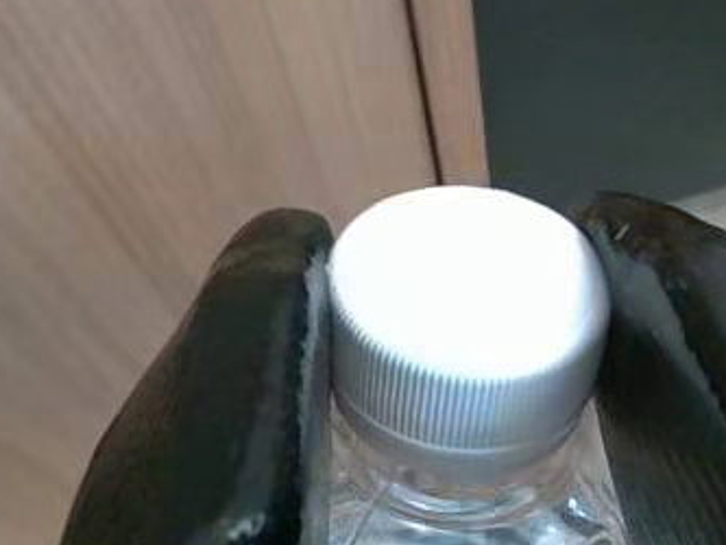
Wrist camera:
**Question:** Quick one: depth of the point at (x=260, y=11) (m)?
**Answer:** ~0.222 m.

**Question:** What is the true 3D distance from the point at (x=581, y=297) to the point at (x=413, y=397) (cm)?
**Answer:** ~1.9 cm.

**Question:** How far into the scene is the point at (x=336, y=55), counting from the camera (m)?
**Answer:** ~0.242 m.

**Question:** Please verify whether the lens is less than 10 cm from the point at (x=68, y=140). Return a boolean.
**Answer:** False

